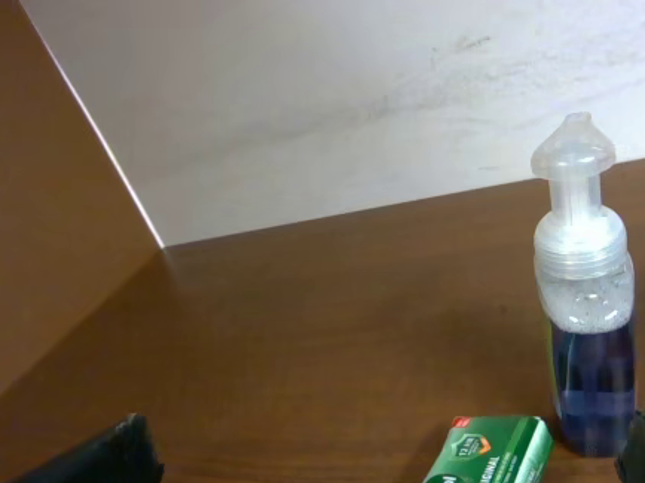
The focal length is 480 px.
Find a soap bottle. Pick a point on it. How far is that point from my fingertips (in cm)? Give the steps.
Where the fingertips would meet: at (388, 439), depth ≈ 9.5 cm
Soap bottle: at (581, 257), depth ≈ 21.7 cm
Forward = object depth - fingertip depth = 21.7 - 9.5 = 12.2 cm
Right of the fingertips ≈ 8.5 cm
Down from the fingertips ≈ -3.9 cm
Total distance = √(forward² + right² + down²) = √(12.2² + 8.5² + (-3.9)²) = 15.4 cm
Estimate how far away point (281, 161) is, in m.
0.642
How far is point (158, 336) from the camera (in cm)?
51.5
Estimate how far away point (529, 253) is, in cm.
45.6
